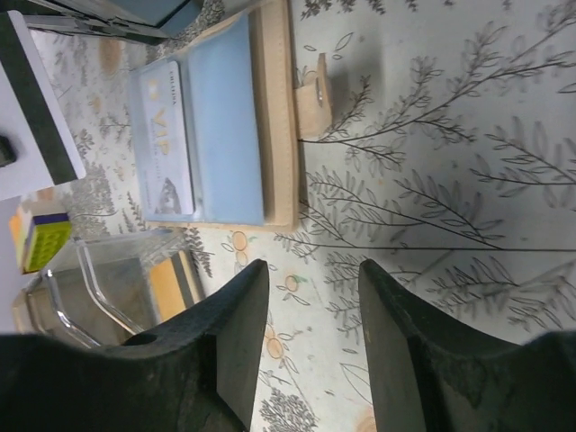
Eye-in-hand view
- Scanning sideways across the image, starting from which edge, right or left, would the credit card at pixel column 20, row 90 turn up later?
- right
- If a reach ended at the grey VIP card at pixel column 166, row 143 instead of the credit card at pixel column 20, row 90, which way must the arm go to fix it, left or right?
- left
